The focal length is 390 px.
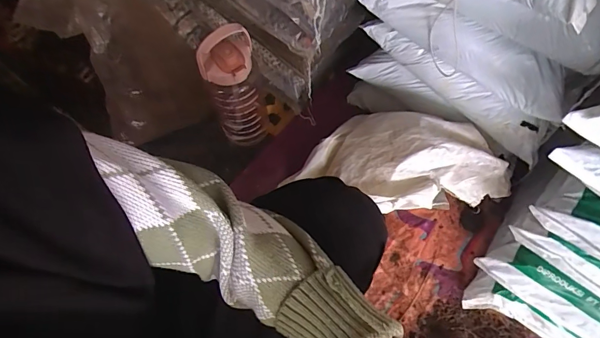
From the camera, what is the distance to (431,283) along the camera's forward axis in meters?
0.799

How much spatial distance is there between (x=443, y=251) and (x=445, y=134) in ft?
0.835

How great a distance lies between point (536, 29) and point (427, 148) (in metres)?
0.245

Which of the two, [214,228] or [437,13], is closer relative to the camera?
[214,228]

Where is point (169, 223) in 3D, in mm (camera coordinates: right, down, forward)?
(-98, 41, 294)

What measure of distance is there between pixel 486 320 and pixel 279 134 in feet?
1.952

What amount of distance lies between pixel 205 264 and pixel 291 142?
2.116ft

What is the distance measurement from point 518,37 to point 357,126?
0.318 metres

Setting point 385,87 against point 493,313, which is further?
point 385,87

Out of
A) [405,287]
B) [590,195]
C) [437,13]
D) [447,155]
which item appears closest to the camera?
[590,195]

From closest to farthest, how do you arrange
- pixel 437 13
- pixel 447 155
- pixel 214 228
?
pixel 214 228 < pixel 437 13 < pixel 447 155

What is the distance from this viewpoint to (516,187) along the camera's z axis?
78.1 cm

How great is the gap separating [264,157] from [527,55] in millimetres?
601

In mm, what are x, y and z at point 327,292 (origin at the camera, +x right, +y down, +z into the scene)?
(23, 106, 337)

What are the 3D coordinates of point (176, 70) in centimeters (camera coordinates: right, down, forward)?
(-27.3, -21.7, 87.2)

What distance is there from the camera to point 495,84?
66.7 cm

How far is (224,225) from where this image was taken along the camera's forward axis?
0.329 m

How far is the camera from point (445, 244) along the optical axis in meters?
0.830

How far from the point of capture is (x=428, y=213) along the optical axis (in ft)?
2.803

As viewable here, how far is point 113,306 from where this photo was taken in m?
0.281

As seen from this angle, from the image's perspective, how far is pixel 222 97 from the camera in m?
0.751

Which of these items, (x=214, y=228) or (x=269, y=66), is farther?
(x=269, y=66)

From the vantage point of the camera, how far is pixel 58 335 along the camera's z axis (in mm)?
231
